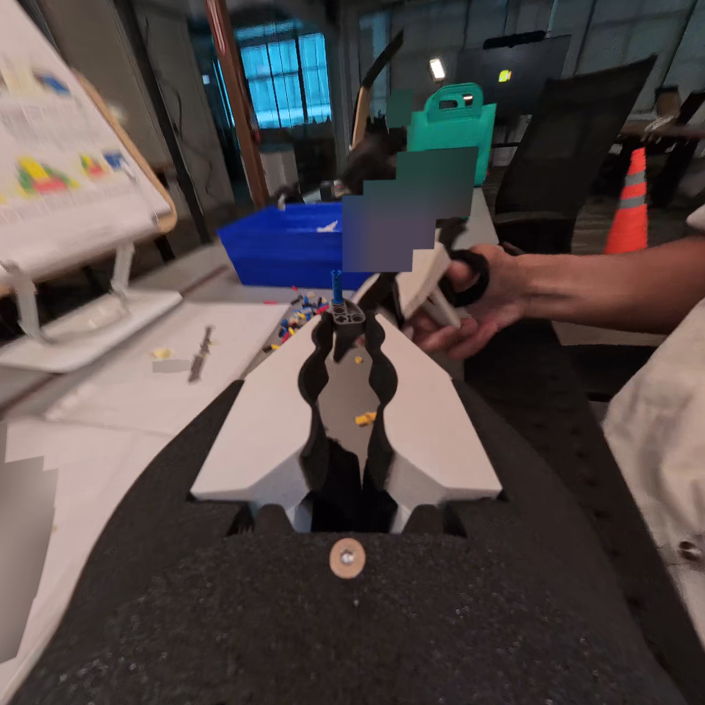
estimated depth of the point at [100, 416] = 1.0 ft
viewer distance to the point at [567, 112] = 3.3 ft
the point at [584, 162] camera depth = 3.0 ft
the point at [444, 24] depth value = 16.2 ft
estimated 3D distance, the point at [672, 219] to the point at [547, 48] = 12.9 ft
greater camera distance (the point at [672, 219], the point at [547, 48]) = the point at [547, 48]
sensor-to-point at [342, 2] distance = 16.4 ft
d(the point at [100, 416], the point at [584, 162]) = 4.3 ft
